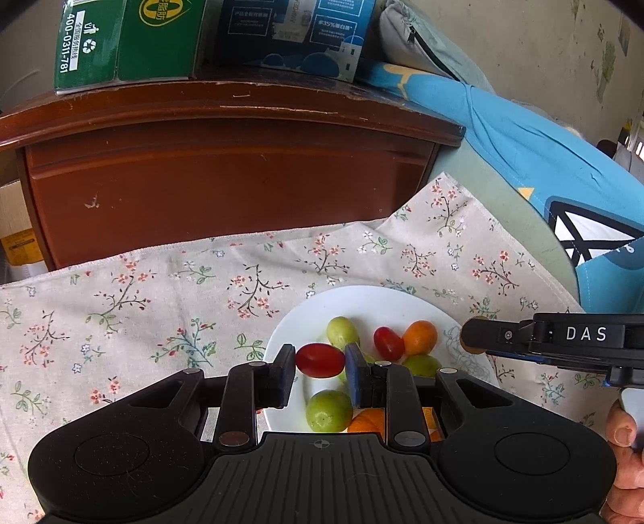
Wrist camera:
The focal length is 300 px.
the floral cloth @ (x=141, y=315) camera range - 214 millimetres
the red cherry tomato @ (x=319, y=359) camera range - 141 millimetres
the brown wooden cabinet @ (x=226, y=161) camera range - 236 millimetres
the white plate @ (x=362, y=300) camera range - 271 millimetres
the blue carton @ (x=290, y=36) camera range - 348 millimetres
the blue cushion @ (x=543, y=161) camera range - 232 millimetres
